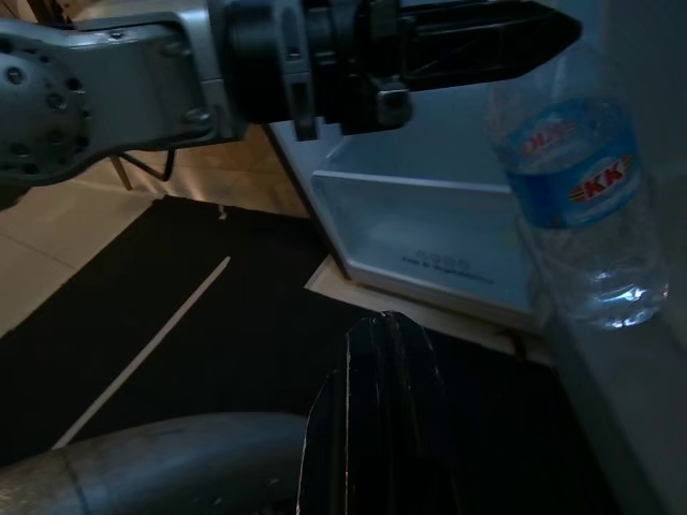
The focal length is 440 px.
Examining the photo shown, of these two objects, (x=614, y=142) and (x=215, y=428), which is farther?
(x=215, y=428)

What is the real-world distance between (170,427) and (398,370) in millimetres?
286

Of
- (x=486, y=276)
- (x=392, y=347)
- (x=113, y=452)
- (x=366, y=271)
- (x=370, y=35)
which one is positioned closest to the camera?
(x=392, y=347)

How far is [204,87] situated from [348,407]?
14.5 centimetres

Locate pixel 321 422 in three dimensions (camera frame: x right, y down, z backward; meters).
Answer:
(-0.004, 0.030, -0.077)

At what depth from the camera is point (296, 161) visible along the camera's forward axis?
0.68 meters

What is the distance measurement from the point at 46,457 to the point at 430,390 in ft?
0.99

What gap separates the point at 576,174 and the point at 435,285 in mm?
536

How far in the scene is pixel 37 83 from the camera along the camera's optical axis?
0.16 m

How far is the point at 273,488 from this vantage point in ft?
1.06

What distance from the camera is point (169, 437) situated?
30.2cm

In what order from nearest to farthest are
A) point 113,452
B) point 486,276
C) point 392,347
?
point 392,347 < point 113,452 < point 486,276

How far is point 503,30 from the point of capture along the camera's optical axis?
0.17m

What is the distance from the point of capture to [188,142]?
0.18 meters

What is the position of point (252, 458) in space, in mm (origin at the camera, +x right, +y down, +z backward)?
(-66, 152, -317)

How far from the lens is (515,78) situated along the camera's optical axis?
18.1 cm

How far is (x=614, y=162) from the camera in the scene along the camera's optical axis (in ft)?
0.60

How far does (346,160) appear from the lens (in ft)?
2.36

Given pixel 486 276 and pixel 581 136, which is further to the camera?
pixel 486 276

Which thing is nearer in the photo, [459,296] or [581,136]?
[581,136]

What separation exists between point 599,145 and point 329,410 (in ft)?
0.55

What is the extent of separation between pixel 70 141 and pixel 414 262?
582 millimetres

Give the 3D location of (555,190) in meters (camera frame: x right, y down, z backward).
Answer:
(0.095, -0.027, -0.194)
